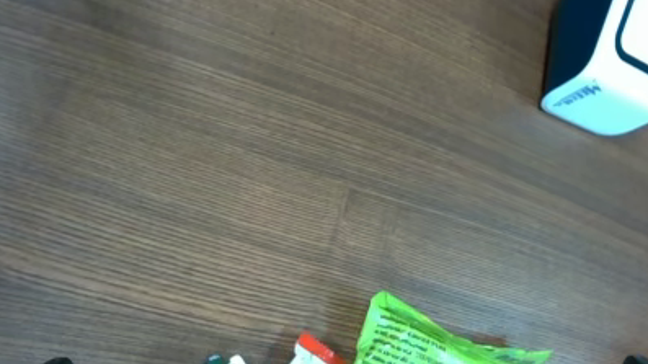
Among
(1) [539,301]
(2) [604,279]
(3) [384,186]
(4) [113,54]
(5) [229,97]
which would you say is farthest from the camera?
(2) [604,279]

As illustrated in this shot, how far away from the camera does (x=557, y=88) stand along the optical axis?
38.0 centimetres

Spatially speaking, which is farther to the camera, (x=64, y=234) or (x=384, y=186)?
(x=384, y=186)

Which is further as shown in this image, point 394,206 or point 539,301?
point 539,301

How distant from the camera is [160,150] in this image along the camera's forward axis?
28.9 centimetres

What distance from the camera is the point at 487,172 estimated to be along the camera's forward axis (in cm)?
37.3

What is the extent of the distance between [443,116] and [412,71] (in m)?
0.038

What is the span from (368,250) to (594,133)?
227 millimetres

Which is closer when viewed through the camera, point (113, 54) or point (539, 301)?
point (113, 54)

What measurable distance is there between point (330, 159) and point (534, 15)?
8.63 inches

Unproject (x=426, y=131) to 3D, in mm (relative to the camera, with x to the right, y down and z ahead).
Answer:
(70, -34, 358)

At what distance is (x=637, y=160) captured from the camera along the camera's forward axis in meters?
0.437

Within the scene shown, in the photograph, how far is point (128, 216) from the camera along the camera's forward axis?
10.91 inches

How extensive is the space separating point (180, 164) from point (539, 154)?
10.31 inches

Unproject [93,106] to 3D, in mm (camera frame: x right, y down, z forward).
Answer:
(-118, -38, 280)

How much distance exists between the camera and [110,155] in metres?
0.279

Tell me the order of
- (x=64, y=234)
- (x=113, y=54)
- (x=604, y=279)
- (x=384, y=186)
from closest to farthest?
1. (x=64, y=234)
2. (x=113, y=54)
3. (x=384, y=186)
4. (x=604, y=279)

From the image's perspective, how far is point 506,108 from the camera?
1.274 feet

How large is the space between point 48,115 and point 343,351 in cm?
20.4

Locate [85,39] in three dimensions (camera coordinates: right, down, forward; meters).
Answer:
(-0.124, -0.074, 0.283)

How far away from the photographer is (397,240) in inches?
13.20

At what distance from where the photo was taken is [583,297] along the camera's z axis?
389 millimetres

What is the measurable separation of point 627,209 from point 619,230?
0.072ft
